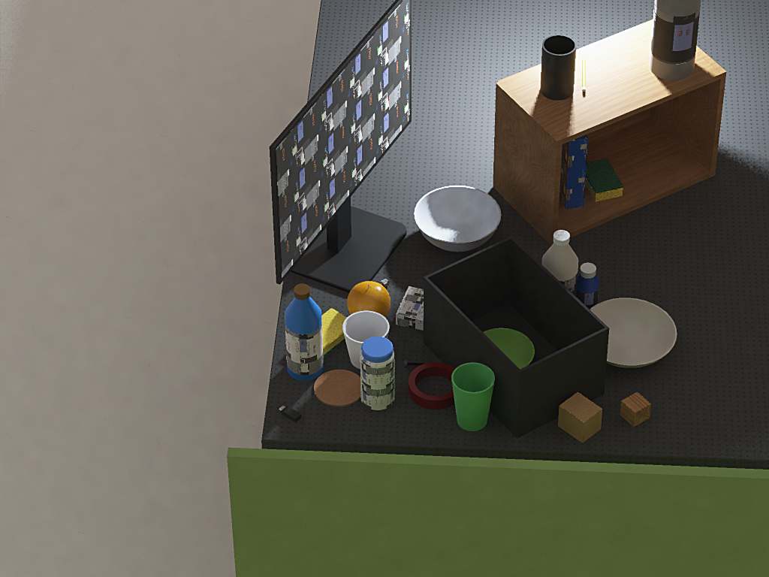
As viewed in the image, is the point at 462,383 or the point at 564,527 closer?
the point at 564,527

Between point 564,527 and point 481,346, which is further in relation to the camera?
point 481,346

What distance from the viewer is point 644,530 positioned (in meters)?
4.075

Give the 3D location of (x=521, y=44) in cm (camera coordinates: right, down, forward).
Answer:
(29.6, -52.7, 532.5)

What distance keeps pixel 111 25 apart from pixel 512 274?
7.172 ft

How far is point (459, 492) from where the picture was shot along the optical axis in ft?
13.256

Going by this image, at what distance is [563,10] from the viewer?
5.414 m

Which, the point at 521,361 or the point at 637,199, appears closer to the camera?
the point at 521,361

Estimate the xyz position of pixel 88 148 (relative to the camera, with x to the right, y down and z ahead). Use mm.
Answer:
(-739, -350, 6145)

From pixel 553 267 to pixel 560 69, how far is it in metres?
0.402

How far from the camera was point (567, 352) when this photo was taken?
4.408 meters

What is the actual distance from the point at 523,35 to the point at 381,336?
40.25 inches

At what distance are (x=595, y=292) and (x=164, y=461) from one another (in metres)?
1.187

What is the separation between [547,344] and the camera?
4647mm

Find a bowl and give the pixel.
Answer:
[457, 217]

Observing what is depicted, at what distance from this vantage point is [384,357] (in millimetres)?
4435

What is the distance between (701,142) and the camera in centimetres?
497.7

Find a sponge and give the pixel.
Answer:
(602,180)

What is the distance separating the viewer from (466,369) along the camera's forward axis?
4.465 m
